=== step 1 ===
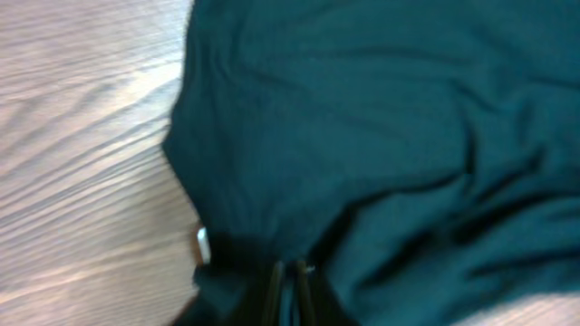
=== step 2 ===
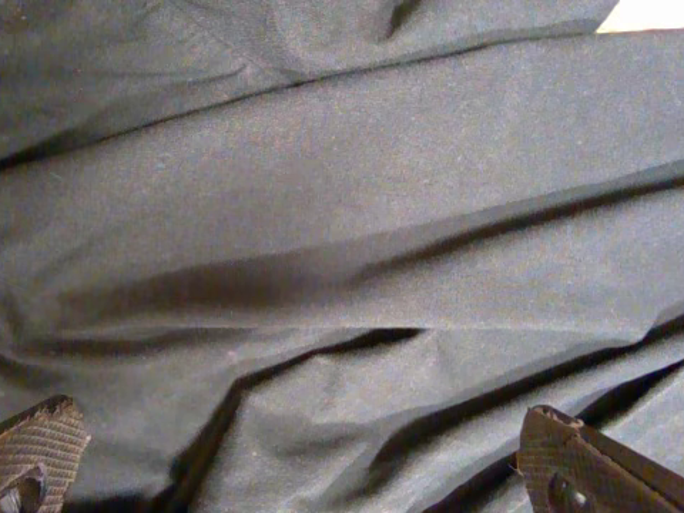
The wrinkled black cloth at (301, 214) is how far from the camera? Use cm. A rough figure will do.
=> 20
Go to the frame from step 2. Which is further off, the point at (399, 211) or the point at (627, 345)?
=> point at (627, 345)
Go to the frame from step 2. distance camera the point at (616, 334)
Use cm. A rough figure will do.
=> 27
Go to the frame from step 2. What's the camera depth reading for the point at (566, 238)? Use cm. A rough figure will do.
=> 24
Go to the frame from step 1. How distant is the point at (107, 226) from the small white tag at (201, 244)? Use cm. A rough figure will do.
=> 7
